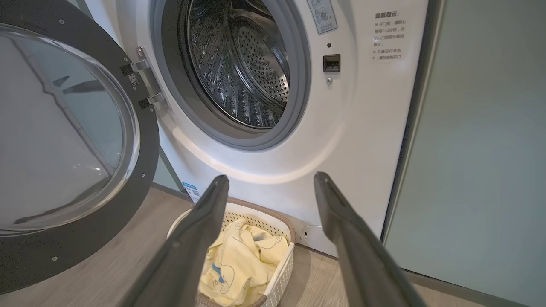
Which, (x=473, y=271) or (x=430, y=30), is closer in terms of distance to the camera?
(x=430, y=30)

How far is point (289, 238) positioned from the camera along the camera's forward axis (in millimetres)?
456

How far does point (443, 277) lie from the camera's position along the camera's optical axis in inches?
14.55

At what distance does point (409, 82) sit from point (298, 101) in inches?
5.66

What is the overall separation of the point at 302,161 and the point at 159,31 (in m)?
0.346

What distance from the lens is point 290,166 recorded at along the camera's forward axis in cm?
40.0

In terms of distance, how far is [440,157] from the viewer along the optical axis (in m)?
0.248

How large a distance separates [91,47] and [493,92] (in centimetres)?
56.6

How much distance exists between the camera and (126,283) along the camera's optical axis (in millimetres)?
582

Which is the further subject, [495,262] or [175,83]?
[175,83]

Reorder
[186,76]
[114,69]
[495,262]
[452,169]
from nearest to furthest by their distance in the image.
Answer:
[452,169]
[495,262]
[114,69]
[186,76]

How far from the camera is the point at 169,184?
2.424ft

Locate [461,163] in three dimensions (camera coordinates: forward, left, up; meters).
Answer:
(0.241, -0.230, -0.010)

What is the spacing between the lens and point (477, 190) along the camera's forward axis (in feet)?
0.820

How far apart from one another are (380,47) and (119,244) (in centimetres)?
89.9

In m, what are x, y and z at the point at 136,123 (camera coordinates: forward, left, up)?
(0.430, 0.282, 0.065)

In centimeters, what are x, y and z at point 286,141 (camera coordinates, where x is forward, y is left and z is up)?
(37.5, -2.7, 2.4)

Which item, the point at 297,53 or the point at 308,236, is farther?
the point at 308,236

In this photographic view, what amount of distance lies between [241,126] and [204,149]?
0.376 feet

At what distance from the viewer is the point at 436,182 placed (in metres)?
0.270

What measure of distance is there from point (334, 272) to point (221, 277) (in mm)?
267

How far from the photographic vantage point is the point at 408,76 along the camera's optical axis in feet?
0.706

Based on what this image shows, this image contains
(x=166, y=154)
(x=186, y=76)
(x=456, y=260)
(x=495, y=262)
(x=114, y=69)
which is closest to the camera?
(x=495, y=262)
